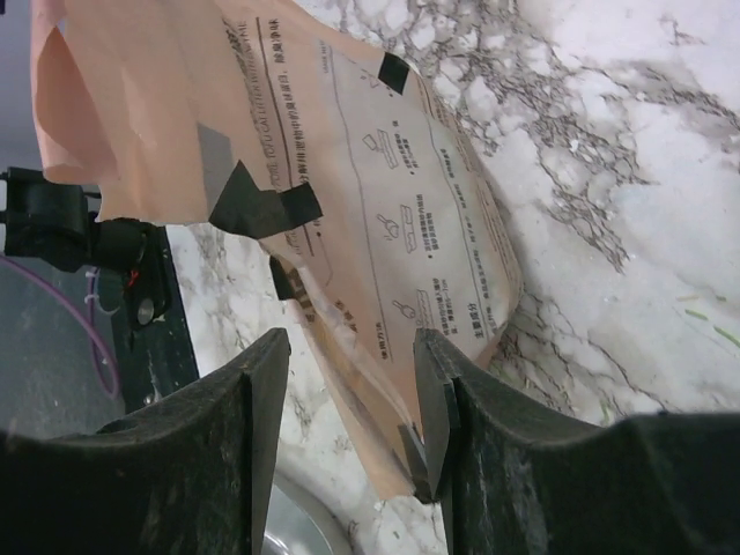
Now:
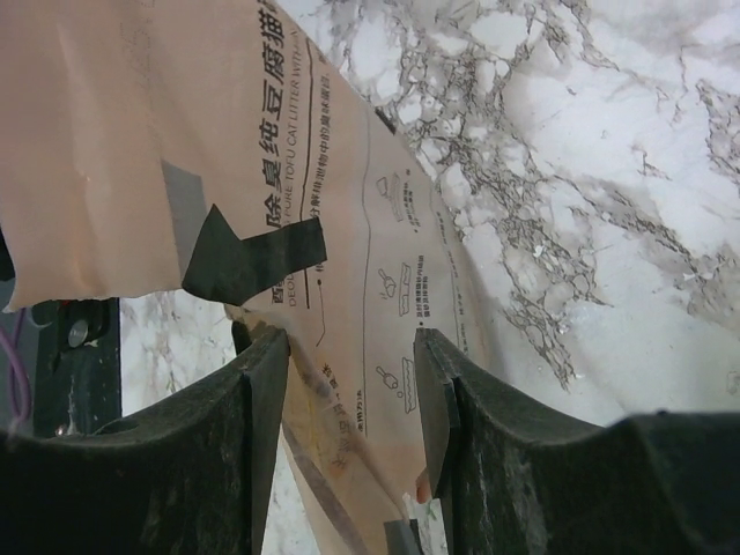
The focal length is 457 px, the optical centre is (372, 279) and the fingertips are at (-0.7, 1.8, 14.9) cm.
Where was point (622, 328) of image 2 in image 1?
[671, 203]
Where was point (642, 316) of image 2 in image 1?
[690, 187]
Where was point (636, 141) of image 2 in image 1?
[664, 12]
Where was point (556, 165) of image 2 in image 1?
[582, 56]
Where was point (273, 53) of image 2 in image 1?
out of view
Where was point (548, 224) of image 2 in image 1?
[581, 117]
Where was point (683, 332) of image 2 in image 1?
[736, 194]
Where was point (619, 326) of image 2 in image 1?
[667, 202]
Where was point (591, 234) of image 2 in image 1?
[627, 117]
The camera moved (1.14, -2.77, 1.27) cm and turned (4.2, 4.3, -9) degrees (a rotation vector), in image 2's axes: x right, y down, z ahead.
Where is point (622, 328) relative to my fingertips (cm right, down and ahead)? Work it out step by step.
In image 1: (671, 203)
Lens distortion: small
Without the rotation = (671, 203) rotated by (-4.2, -4.3, 9) degrees = (628, 282)
Shift in y = 282 - 328 = -46 px
Pixels from centre = 282 - 279 = 3 px
Depth = (focal length * move down - pixels from centre * move ahead) / shift = (457 * (-2.77) - 3 * 1.27) / (-46) = (-1265.89 - 3.81) / (-46) = -1269.7 / (-46) = 27.6 cm
Right of the camera ≈ 15.3 cm
Down from the camera ≈ 3.0 cm
From the fingertips = (right, down, depth) - fingertips = (15.3, 3.0, 27.6) - (-0.7, 1.8, 14.9) = (16.0, 1.2, 12.7) cm
Would closing now pinch that exact spot? no
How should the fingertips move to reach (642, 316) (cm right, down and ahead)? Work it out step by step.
In image 1: (690, 187)
Lens distortion: small
Without the rotation = (690, 187) rotated by (-4.2, -4.3, 9) degrees = (647, 270)
Shift in y = 270 - 316 = -46 px
Pixels from centre = 270 - 279 = -9 px
Depth = (focal length * move down - pixels from centre * move ahead) / shift = (457 * (-2.77) - (-9) * 1.27) / (-46) = (-1265.89 - (-11.43)) / (-46) = -1254.46 / (-46) = 27.3 cm
Right of the camera ≈ 16.3 cm
Down from the camera ≈ 2.2 cm
From the fingertips = (right, down, depth) - fingertips = (16.3, 2.2, 27.3) - (-0.7, 1.8, 14.9) = (17.0, 0.4, 12.4) cm
Would closing now pinch that exact spot? no
